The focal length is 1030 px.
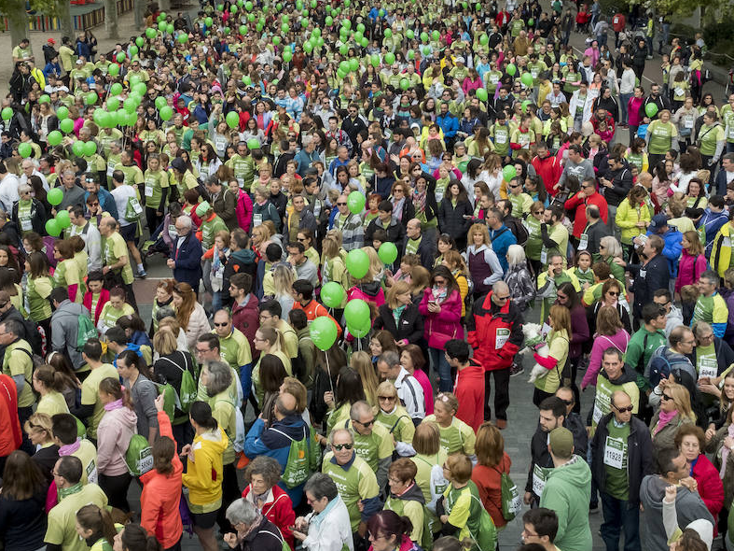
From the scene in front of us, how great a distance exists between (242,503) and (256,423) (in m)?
1.20

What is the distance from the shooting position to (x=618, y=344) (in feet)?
27.3

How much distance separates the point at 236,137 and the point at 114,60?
9.65 metres

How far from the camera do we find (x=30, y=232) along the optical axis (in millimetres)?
11928

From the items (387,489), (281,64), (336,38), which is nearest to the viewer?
(387,489)

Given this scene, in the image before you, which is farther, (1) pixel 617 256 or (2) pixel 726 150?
(2) pixel 726 150

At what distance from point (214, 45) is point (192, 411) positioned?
67.2 feet

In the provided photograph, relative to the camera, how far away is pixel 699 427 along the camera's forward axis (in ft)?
24.0

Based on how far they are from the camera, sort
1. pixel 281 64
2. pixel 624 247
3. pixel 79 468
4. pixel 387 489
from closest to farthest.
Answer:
pixel 79 468 → pixel 387 489 → pixel 624 247 → pixel 281 64

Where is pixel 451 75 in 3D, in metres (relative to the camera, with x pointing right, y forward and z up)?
(1.60, 19.39, 3.78)

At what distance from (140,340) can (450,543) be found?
416 centimetres

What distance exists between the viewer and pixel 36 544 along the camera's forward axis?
6546 millimetres

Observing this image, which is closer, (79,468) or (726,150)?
(79,468)

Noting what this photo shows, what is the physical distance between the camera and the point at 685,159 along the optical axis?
12592 millimetres

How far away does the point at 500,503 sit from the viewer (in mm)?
6969

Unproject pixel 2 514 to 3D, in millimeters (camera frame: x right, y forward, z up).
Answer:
(-2247, 6384, -1466)

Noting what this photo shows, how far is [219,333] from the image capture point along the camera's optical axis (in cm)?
826

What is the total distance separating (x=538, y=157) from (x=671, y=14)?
18.9 m

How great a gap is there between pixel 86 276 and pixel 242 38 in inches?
775

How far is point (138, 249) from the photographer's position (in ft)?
45.9

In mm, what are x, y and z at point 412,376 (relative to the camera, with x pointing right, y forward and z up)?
(340, 7744, -754)

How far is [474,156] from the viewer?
14723mm

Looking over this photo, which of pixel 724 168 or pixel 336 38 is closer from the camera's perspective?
pixel 724 168
